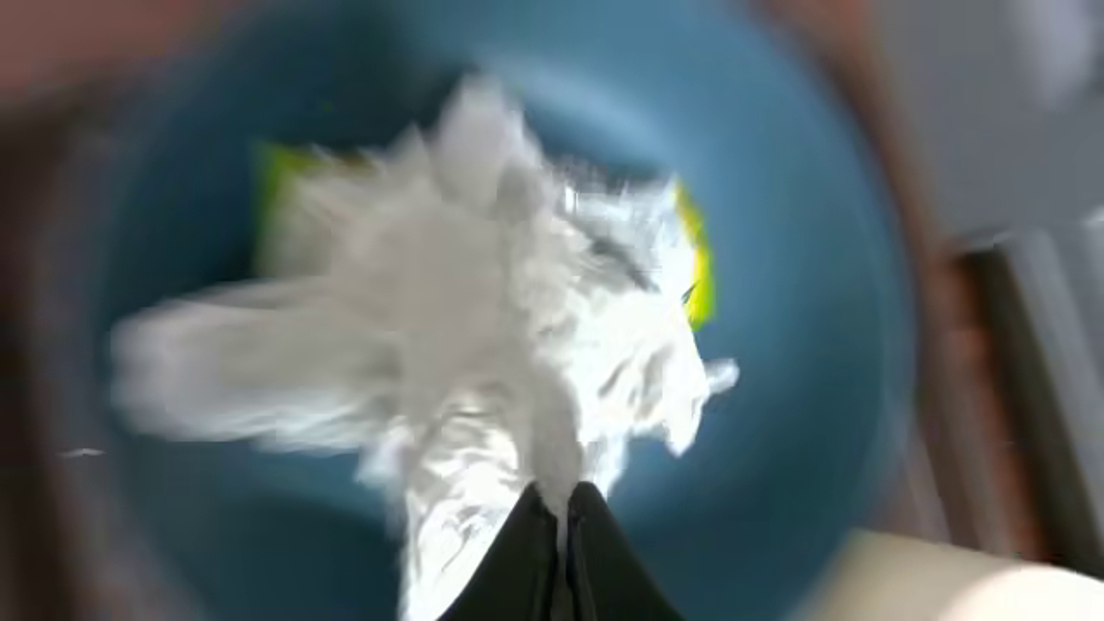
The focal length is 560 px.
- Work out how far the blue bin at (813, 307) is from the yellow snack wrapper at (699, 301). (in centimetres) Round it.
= 4
